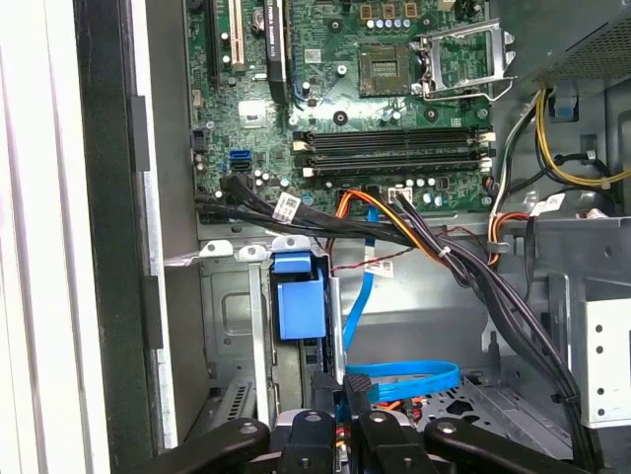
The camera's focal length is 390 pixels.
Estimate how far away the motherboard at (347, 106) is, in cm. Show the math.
Physical span ≈ 24.4 cm
Endpoints: (191, 106), (489, 106)
Span in pixels = 489 - 191 = 298 px
Depth = focal length · physical span / span in pixels = 390 · 24.4 / 298 = 31.9 cm
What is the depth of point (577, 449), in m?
0.209
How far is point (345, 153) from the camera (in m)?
0.316
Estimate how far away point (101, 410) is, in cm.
16.4
